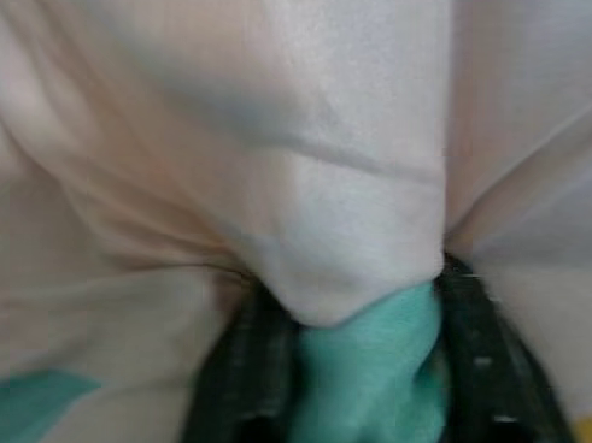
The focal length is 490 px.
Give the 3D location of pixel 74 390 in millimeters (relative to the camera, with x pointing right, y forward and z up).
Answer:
(-41, 93, -31)

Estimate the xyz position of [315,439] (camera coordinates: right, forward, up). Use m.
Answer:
(0.003, 0.072, -0.032)

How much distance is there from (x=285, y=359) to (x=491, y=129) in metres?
0.048

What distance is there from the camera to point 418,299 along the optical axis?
0.074 metres

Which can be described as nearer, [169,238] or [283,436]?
[283,436]

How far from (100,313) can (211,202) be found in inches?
1.65

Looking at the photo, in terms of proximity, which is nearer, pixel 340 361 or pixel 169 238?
pixel 340 361

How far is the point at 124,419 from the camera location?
8.8 centimetres

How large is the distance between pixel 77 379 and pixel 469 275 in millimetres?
73

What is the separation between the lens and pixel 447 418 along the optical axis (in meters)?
0.073

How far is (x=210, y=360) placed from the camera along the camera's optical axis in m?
0.072

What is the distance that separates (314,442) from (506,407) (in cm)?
2.7

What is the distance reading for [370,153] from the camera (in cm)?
6.4

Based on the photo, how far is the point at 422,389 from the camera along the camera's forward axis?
0.075m

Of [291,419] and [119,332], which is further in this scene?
[119,332]

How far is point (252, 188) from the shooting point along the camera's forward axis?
0.220ft

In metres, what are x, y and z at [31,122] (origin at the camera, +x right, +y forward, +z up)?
(-0.053, 0.102, 0.020)

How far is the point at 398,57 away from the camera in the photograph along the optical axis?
0.063 meters

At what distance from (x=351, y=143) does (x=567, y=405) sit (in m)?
0.055

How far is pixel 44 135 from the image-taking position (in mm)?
101

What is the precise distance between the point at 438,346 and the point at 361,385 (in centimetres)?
1.5
